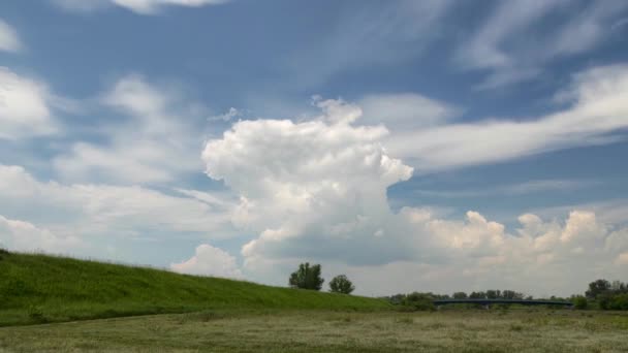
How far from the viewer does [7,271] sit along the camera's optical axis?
54625 millimetres

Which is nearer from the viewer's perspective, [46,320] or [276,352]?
[276,352]

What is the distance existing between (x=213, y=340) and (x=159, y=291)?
44.5 m

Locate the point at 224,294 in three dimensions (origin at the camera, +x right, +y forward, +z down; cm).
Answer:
(-1220, 7644, 1615)

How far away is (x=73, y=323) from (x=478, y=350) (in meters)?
29.5

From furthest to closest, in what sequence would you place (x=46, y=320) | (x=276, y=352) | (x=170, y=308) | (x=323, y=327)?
1. (x=170, y=308)
2. (x=46, y=320)
3. (x=323, y=327)
4. (x=276, y=352)

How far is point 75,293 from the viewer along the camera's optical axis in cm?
5556

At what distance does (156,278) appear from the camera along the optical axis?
7275 centimetres

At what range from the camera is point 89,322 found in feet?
131

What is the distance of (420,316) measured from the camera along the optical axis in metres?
42.7

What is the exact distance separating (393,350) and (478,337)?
6.95 metres

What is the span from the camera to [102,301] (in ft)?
184

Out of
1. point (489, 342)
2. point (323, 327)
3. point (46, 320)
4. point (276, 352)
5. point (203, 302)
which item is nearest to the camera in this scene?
point (276, 352)

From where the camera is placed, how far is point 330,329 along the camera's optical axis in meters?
30.2

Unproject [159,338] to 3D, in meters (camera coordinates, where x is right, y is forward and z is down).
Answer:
(-7.18, 26.03, 7.52)

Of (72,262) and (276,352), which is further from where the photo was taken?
(72,262)

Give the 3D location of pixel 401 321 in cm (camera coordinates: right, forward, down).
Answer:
(559, 3584, 929)

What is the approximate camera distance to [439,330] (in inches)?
1152

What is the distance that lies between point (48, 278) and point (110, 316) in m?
13.3

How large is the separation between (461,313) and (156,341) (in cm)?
3111

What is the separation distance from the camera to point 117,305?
54.2 m

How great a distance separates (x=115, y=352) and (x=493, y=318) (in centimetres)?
2764
